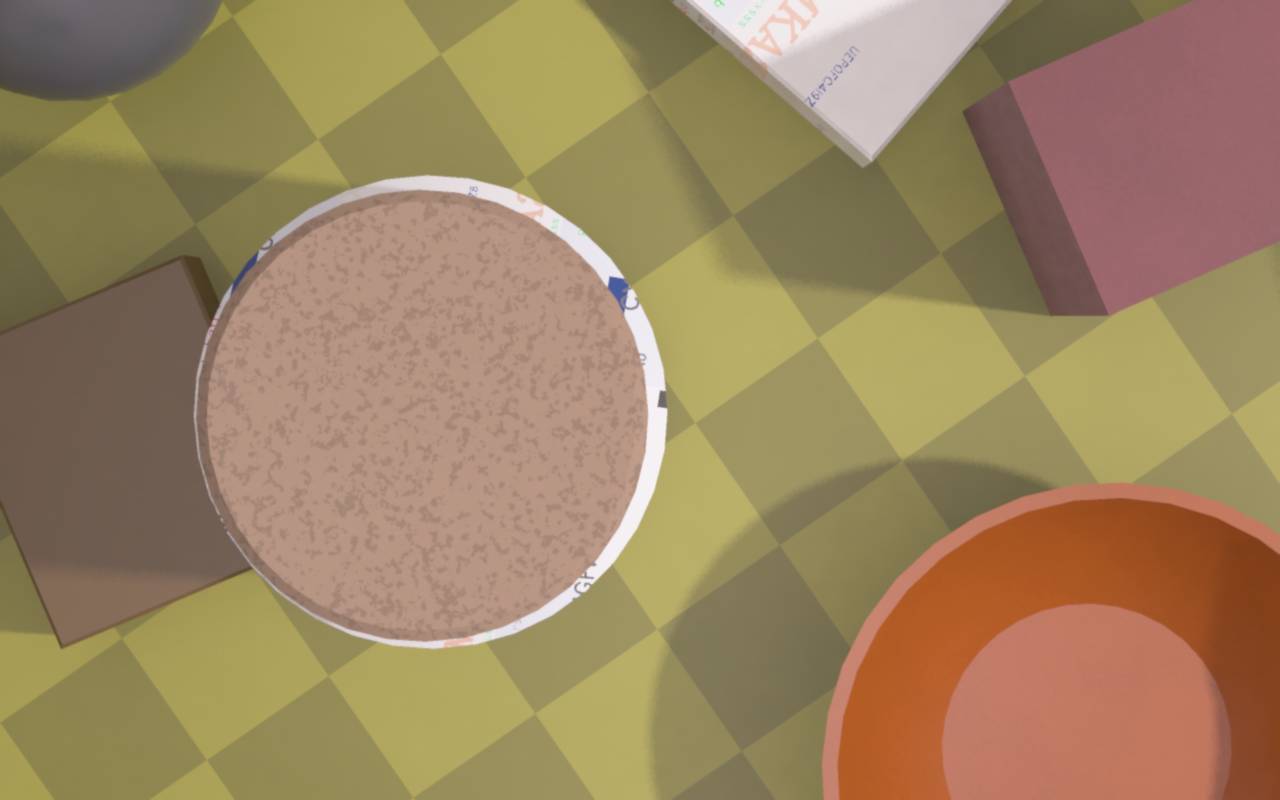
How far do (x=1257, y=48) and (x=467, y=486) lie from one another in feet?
0.552

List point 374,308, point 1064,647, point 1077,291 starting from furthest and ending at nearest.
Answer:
point 1064,647
point 1077,291
point 374,308

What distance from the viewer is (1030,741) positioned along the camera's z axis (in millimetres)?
578

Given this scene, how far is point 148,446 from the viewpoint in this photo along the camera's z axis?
556 millimetres

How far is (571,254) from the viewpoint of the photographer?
0.449 metres

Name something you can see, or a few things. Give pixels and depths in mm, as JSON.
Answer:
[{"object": "box", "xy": [112, 451], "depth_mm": 556}]

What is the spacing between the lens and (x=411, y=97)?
0.578 metres

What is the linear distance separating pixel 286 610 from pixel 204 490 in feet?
0.125

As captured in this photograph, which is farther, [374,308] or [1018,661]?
[1018,661]

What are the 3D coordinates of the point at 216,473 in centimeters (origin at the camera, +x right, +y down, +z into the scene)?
(-6.8, 1.2, 44.9)

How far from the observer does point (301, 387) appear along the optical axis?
44.9 centimetres

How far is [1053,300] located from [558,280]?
0.152m

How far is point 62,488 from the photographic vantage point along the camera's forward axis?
55.6cm

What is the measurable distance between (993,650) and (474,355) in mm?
172

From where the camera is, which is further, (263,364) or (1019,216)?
(1019,216)

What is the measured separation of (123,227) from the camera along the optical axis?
57.9 centimetres

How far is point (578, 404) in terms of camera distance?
0.449 m

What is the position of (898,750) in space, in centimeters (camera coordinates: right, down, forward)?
(5.2, 7.1, 56.9)
